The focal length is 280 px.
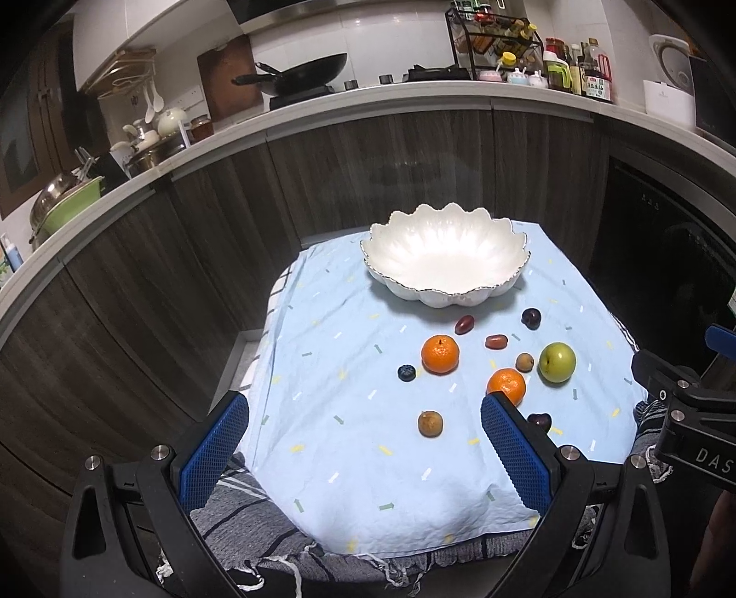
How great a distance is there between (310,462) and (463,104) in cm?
79.4

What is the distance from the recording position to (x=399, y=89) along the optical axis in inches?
19.85

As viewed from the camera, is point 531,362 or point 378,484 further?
point 531,362

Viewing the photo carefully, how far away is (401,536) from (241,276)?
2.983 ft

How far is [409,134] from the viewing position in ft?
1.983

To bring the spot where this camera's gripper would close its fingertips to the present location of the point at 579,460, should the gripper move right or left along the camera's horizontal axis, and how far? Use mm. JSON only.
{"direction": "right", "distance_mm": 63}

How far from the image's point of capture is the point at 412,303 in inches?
17.38

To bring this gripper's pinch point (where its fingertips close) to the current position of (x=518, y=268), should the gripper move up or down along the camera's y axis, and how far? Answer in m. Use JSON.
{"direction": "up", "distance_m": 0.104}

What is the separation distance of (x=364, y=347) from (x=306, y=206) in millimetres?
523

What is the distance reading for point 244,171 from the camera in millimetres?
666

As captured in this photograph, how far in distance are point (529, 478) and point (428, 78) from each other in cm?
96.9

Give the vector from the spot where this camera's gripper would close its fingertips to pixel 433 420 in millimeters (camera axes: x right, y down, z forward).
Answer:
(71, 76, 141)

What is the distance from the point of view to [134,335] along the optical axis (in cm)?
55.3

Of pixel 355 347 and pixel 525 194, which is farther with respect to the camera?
pixel 525 194

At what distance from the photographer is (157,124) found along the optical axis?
828 millimetres

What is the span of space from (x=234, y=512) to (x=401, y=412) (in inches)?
8.25

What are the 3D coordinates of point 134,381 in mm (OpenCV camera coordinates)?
(-587, 174, 529)

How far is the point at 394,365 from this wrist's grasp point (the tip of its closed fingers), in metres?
0.237

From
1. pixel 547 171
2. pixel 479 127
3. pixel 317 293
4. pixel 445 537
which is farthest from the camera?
pixel 547 171

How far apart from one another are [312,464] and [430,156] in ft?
2.357

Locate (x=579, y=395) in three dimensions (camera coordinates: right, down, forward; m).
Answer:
(0.262, 0.100, 0.260)

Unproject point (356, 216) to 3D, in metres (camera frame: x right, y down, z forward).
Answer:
(-0.021, -0.273, 0.770)

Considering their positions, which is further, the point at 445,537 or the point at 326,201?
the point at 326,201

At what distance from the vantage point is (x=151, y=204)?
2.027 ft

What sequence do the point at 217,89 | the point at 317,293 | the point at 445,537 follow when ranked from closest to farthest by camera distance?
the point at 445,537 → the point at 317,293 → the point at 217,89

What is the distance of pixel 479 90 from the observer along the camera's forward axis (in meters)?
0.485

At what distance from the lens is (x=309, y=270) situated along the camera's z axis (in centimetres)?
56.7
